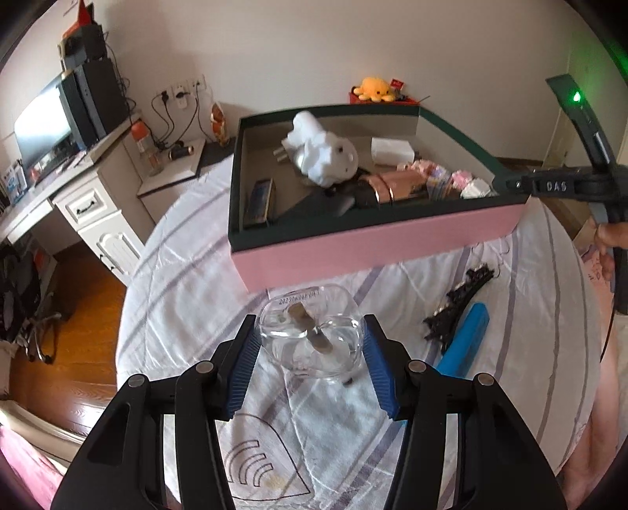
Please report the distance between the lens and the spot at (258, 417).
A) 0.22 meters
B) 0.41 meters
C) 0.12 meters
C)
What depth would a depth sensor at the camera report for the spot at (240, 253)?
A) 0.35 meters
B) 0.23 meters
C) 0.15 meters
C)
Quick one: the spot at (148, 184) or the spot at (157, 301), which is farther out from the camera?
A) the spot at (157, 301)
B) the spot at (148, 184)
B)
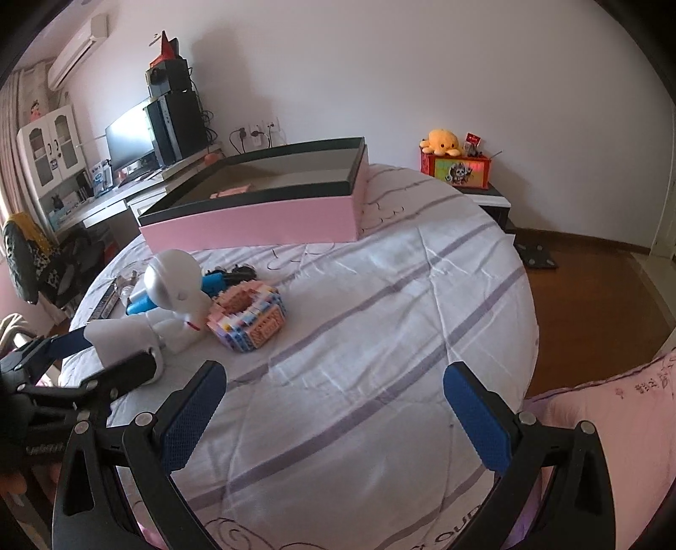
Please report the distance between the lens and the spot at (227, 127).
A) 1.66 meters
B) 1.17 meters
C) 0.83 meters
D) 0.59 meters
B)
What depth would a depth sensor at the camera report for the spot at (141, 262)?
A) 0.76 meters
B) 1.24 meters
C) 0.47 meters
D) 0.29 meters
D)
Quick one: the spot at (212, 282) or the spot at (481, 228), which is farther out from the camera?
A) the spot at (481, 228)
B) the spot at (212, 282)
A)
